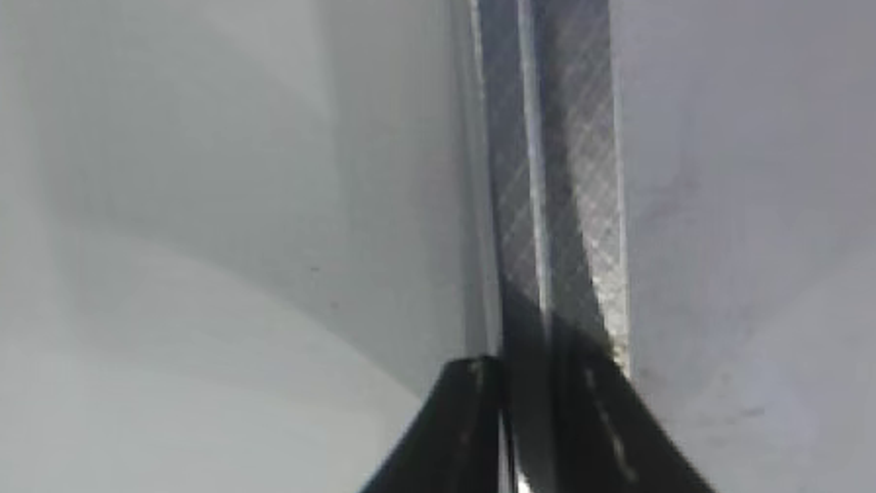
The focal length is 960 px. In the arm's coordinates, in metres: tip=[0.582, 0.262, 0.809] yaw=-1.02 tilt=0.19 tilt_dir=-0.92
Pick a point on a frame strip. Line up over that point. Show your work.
Frame strip: pixel (542, 32)
Where the gripper would land: (532, 446)
Error right in the image ≈ 0.002 m
Error up in the image ≈ 0.051 m
Image right, in the arm's axes = (cos(yaw), sin(yaw)) = (cos(-1.02), sin(-1.02)) = (0.523, -0.852)
Image up, in the arm's axes = (-sin(yaw), cos(yaw)) = (0.852, 0.523)
Move = error right * image right + error up * image up = 0.002 * (0.523, -0.852) + 0.051 * (0.852, 0.523) = (0.044, 0.025) m
New position = tip + move = (0.582, 0.262) + (0.044, 0.025) = (0.626, 0.287) m
Distance to move = sqrt(0.044^2 + 0.025^2) = 0.051 m
Lined up before moving (within 0.02 m)? 0.051 >= 0.02, so no
